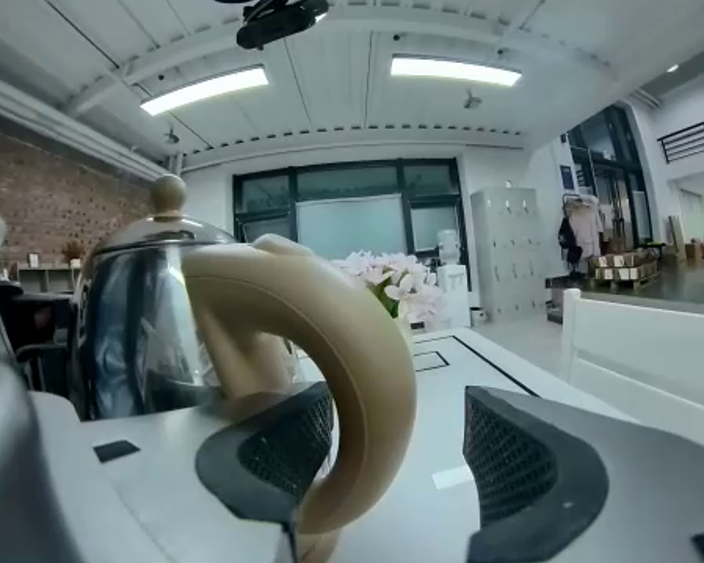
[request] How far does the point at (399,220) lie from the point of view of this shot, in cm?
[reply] It's 344.1 cm away.
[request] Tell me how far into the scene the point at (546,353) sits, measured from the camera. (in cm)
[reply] Maybe 168.7 cm.
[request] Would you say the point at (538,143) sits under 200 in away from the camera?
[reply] Yes
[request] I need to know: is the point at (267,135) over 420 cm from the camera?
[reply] No
